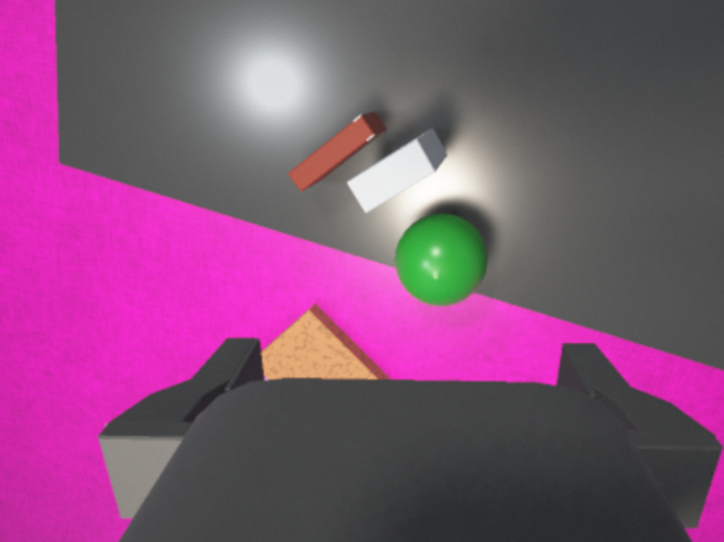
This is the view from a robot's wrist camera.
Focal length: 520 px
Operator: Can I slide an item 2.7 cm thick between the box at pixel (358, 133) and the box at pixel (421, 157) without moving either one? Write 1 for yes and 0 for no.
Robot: 0
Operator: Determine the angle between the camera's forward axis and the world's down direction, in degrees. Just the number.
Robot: 25
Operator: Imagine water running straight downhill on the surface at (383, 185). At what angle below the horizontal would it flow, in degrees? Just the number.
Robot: 0
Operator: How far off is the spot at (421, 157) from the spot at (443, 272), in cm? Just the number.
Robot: 7.7
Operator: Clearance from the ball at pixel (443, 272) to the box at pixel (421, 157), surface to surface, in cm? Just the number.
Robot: 2.6
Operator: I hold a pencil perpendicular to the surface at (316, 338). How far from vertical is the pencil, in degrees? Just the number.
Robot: 0
